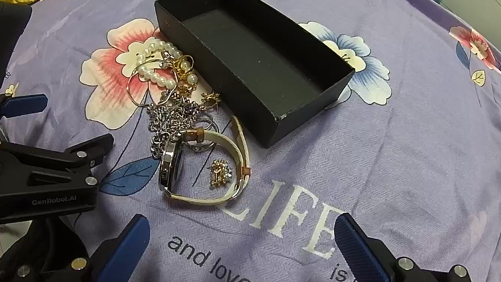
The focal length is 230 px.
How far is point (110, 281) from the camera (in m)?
0.065
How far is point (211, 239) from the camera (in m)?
0.151
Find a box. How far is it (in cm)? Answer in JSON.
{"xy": [268, 69], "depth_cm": 21.4}
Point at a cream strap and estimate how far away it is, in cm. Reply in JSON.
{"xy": [239, 153], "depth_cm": 16.2}
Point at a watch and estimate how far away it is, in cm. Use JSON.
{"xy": [169, 168], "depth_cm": 13.7}
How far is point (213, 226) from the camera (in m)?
0.154
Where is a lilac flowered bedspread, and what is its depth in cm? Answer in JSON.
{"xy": [427, 149], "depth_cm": 17.7}
